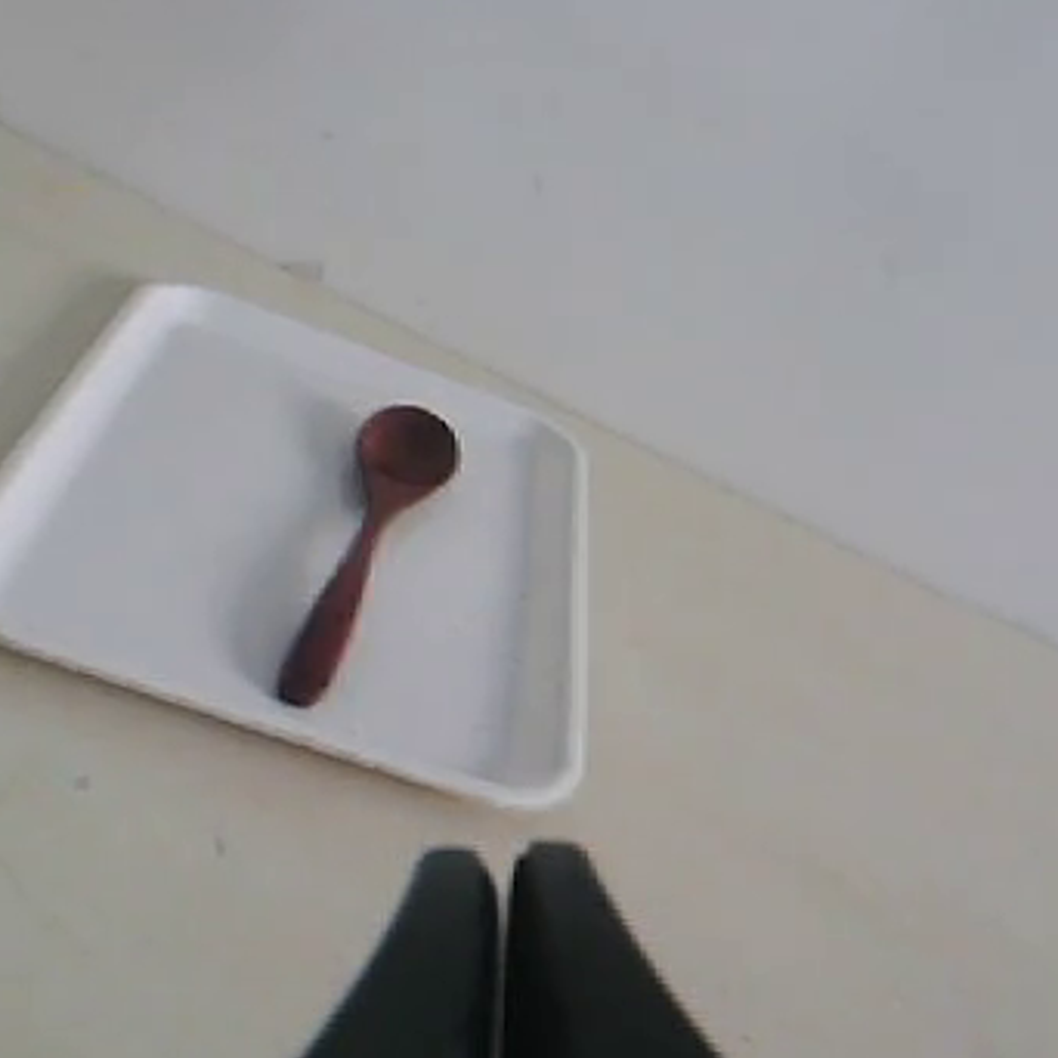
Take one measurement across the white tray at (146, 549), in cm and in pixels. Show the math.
Actual size ≈ 19.5 cm
Edges: (22, 440), (583, 626)
Size in pixels = sqrt((583 - 22)^2 + (626 - 440)^2) = 591 px
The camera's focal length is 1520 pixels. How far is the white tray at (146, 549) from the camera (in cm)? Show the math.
Depth = focal length * actual size / size in pixels = 1520 * 19.5 / 591 = 50.2 cm
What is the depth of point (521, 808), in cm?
43.7
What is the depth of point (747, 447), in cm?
68.4
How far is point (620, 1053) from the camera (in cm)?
8.5
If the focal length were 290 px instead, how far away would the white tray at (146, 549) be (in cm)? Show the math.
Depth = focal length * actual size / size in pixels = 290 * 19.5 / 591 = 9.6 cm
